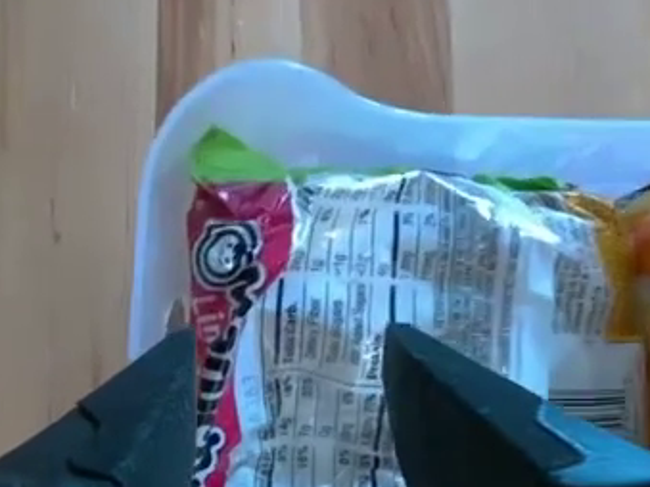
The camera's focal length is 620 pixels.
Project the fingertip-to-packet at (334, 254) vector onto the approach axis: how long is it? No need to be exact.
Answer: 2 centimetres
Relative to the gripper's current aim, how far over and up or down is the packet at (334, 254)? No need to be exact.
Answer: right 1 centimetre and up 1 centimetre
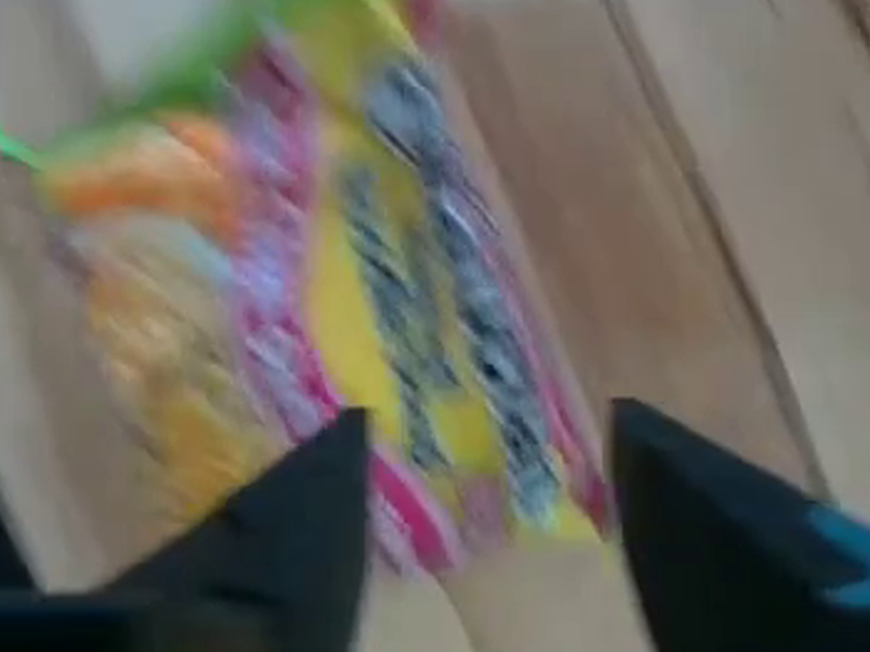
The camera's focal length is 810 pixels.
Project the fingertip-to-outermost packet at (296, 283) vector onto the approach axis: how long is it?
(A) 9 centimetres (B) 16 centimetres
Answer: A
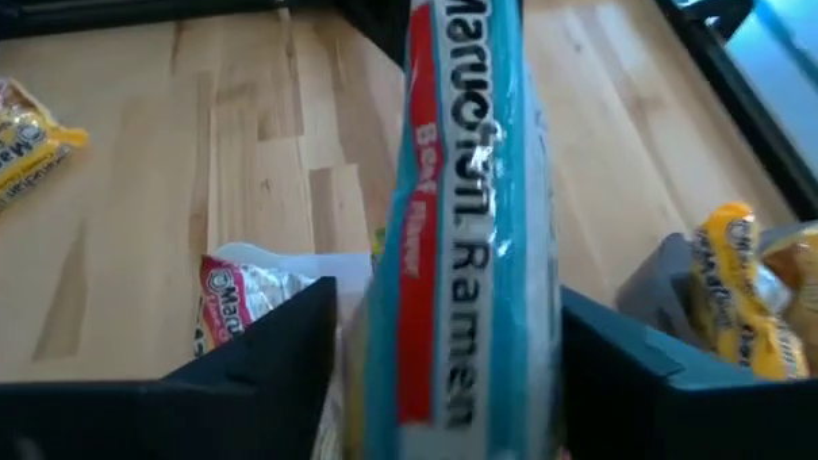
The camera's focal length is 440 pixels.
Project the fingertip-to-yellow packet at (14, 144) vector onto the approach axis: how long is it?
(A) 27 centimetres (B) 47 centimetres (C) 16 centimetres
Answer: A
